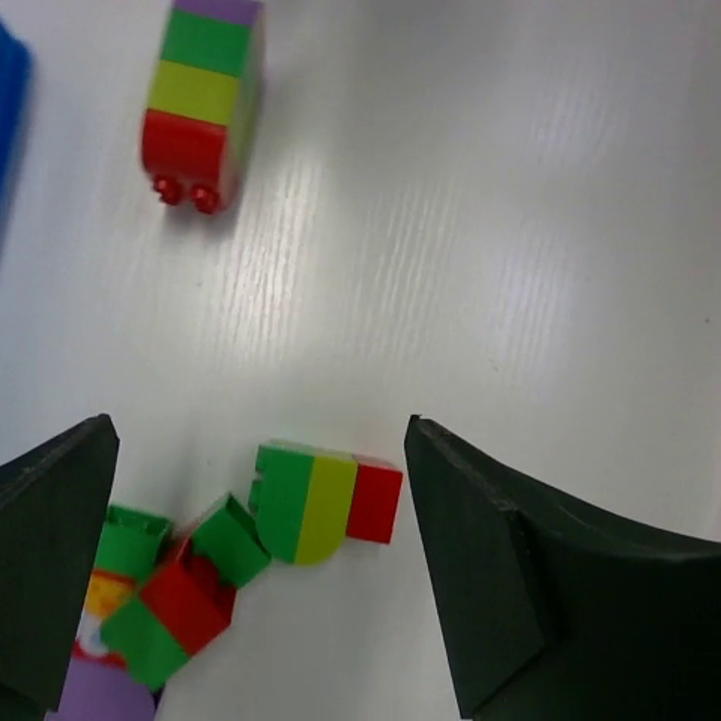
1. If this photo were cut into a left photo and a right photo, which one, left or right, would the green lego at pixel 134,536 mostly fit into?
left
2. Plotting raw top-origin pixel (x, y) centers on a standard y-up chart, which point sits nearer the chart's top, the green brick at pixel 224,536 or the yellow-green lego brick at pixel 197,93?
the green brick
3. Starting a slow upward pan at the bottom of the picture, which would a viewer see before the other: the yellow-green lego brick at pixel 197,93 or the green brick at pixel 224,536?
the green brick
